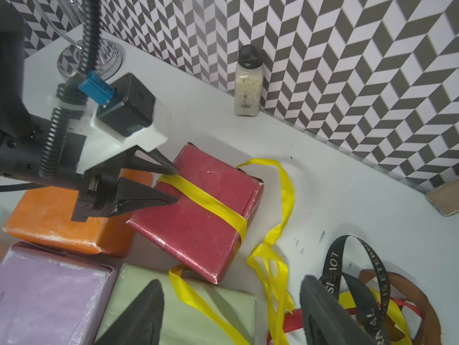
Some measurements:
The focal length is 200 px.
Q1. how much do we translate the arm in the plane at right angles to the fingers to target the pale spice jar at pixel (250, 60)
Use a full sentence.
A1. You point straight at the pale spice jar after moving 6.1 cm right and 9.5 cm up.

Q2. Can you confirm the dark red gift box at pixel (188, 231) lies to the right of the end effector?
A2. No

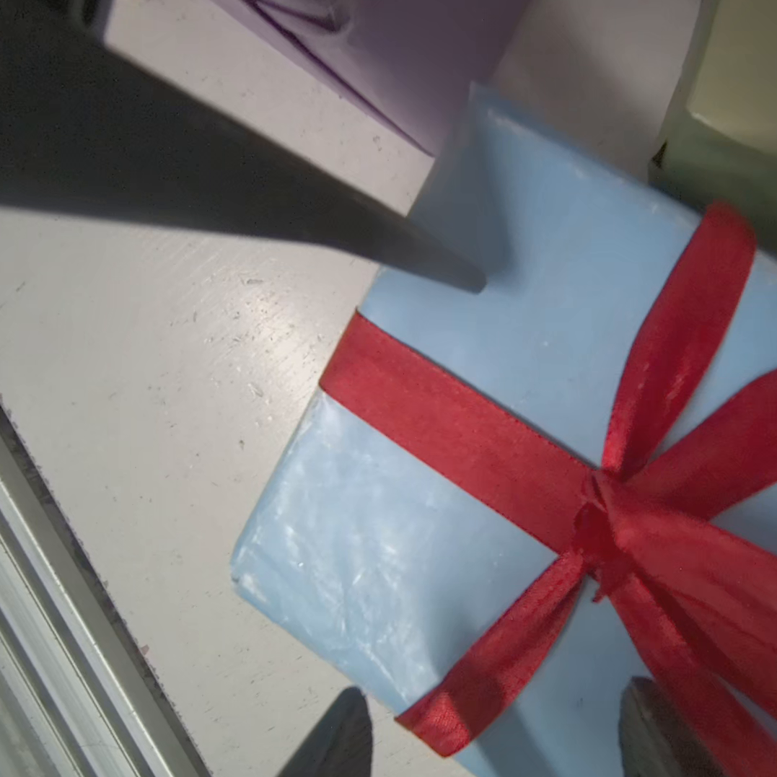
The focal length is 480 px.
Q3. how much do we translate the arm in the plane at right angles to the fingers to target the tied red ribbon bow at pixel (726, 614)
Use a full sentence.
A3. You point straight at the tied red ribbon bow after moving 5.4 cm right and 1.3 cm up.

Q4. Can you confirm the blue box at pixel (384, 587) lies to the right of the end effector?
A4. No

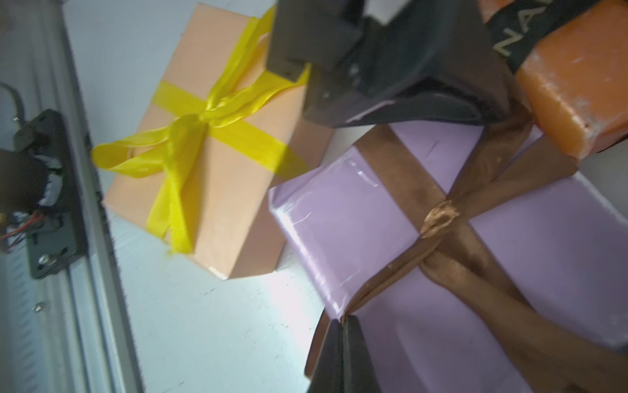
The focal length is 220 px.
Q5. how much do we translate the arm in the plane at right angles to the fingers to target the lilac box at pixel (554, 236)
Use a full sentence.
A5. You point straight at the lilac box at pixel (554, 236) after moving 10.3 cm right and 3.1 cm up.

Q6. Can you confirm the brown ribbon lies to the right of the end effector?
A6. Yes

